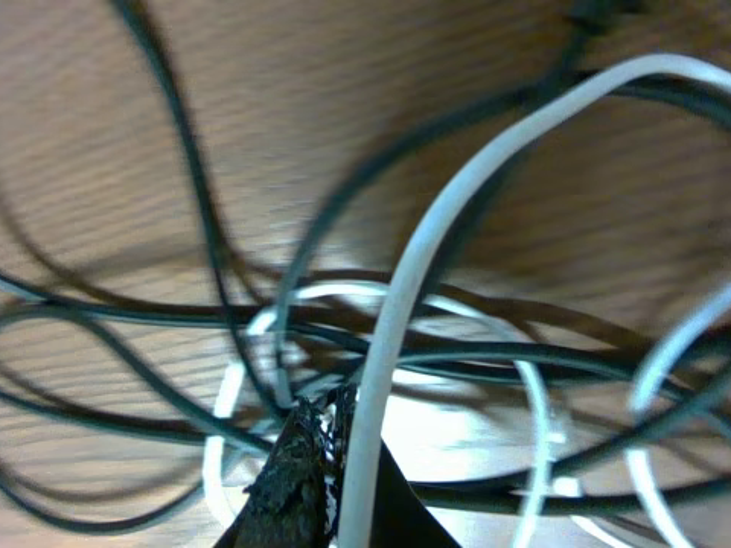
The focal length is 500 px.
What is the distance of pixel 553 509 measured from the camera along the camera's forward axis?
13.6 centimetres

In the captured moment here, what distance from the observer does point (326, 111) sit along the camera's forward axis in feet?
0.421

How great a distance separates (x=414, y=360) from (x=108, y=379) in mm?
104

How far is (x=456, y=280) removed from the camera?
0.133 metres

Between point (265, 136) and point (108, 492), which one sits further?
point (108, 492)

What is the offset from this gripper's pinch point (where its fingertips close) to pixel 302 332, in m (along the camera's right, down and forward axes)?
(-0.008, -0.017, 0.048)

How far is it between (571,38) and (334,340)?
0.311 ft

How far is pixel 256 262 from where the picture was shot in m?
0.141

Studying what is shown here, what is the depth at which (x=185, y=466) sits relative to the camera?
0.163 m

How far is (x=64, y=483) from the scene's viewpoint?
0.573 feet

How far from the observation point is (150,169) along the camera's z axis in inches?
5.50

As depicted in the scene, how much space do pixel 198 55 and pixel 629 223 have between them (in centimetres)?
11.8

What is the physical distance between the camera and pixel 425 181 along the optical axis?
129 mm

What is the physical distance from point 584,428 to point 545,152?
0.239 feet

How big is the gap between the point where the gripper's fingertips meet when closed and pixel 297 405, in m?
0.054

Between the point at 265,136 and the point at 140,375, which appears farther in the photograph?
the point at 140,375

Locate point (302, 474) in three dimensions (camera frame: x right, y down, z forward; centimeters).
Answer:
(-0.9, 2.9, 7.2)

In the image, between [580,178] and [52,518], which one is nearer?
[580,178]

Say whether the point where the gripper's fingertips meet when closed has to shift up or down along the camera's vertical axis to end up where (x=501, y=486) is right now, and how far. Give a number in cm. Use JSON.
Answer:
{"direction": "down", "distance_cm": 2.3}

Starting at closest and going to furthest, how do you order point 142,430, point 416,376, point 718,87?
point 718,87 < point 416,376 < point 142,430

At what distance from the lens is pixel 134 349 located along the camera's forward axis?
0.509 ft

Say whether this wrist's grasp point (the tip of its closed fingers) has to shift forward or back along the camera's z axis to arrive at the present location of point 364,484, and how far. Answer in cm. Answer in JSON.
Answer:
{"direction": "back", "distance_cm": 3.0}

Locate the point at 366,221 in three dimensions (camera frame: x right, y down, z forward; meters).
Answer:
(0.000, -0.014, 0.133)

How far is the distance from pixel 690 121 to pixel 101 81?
15.2cm

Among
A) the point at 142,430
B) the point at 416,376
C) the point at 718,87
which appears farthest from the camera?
the point at 142,430

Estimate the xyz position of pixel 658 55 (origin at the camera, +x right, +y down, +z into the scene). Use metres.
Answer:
(0.063, -0.048, 0.113)

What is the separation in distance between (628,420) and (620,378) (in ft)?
0.046
